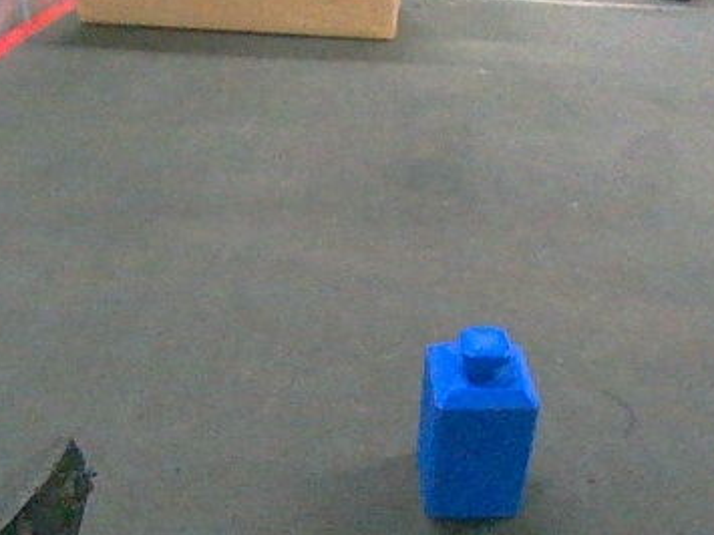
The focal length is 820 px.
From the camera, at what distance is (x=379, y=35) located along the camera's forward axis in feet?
3.81

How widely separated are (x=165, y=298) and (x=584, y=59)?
79.2cm

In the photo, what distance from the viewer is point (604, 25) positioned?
1.33 metres

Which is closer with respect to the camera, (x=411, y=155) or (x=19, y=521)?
(x=19, y=521)

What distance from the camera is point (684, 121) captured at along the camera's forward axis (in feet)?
2.99

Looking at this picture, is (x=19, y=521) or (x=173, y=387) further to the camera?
(x=173, y=387)

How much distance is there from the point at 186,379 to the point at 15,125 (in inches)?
18.88

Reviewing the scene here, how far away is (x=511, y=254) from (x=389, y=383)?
0.19 metres

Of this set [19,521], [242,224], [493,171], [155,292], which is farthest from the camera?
[493,171]

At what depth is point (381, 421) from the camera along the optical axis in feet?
1.44

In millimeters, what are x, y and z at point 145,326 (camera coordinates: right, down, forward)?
(-133, 38, 515)

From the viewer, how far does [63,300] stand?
0.54 meters

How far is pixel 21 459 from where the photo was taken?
0.41 meters

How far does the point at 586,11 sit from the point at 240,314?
3.665 feet

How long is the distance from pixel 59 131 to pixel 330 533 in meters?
0.59

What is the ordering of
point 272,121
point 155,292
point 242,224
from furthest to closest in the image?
point 272,121, point 242,224, point 155,292

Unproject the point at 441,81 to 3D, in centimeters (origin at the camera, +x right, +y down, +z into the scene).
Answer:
(10.5, -22.9, 101.1)

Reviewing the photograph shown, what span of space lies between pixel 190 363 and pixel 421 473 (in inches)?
6.38

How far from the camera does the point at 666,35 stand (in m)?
1.28

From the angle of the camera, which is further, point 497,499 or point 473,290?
point 473,290

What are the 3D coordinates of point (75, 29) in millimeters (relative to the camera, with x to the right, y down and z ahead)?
(-395, -335, 1159)

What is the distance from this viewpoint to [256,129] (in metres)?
0.83

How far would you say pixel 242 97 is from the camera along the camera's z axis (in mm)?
926
